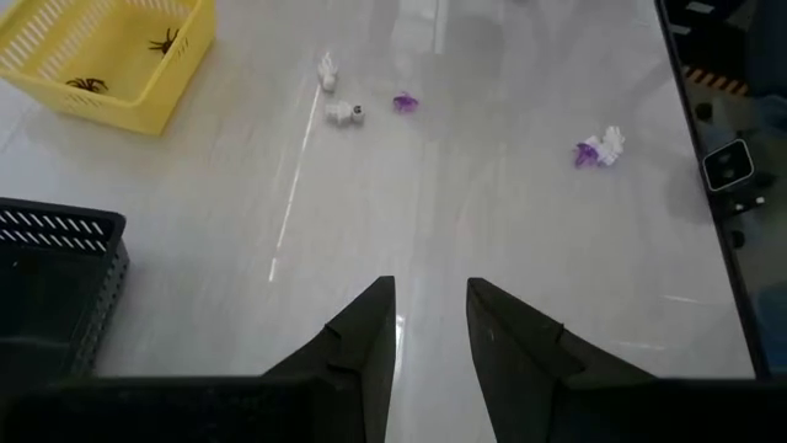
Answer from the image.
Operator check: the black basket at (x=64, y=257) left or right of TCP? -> left
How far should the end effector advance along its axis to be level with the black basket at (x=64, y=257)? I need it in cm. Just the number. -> 15.0
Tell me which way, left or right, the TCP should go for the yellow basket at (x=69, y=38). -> left
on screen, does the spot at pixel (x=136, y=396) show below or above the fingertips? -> below
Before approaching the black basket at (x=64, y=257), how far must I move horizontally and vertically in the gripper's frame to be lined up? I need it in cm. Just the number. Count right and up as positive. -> -23.9, -5.8
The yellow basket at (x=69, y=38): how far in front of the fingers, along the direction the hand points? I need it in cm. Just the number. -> 25.7
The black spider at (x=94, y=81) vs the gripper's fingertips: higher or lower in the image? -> higher
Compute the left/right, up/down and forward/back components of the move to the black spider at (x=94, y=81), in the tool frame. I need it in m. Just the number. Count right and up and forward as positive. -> -0.261, 0.056, 0.250
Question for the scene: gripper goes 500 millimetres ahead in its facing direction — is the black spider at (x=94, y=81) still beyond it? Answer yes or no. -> no
